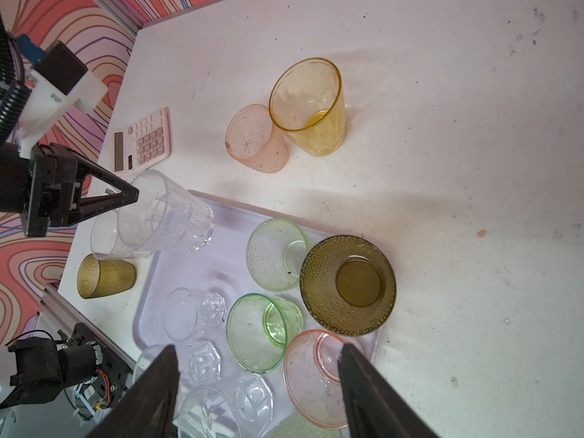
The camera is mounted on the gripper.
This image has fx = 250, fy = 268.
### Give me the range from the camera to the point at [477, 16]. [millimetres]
318 millimetres.

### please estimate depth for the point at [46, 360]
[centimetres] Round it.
34 centimetres.

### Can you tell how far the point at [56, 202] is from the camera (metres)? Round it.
0.19 metres.

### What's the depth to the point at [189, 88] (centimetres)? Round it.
49 centimetres.

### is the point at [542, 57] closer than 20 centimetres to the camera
No.

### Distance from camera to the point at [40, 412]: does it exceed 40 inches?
No.

